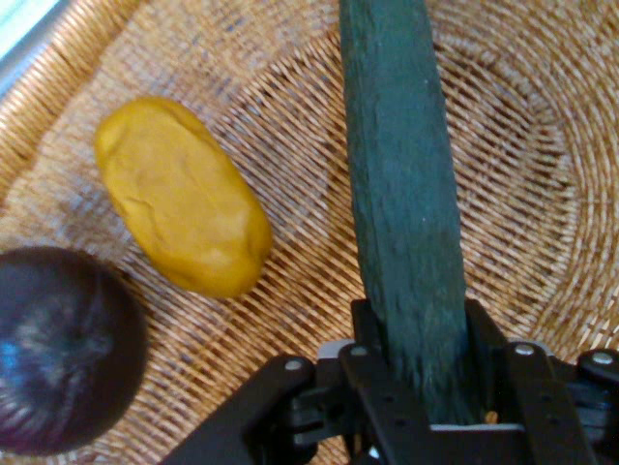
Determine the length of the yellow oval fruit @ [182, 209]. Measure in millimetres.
91 millimetres end to end.
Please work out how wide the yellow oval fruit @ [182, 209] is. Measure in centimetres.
Close to 4.8 centimetres.
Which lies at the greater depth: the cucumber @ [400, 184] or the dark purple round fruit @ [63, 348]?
The dark purple round fruit lies farther out.
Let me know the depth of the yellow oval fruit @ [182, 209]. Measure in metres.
Somewhere near 0.227 metres.
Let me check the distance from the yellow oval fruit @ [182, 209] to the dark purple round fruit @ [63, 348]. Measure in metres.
About 0.066 metres.
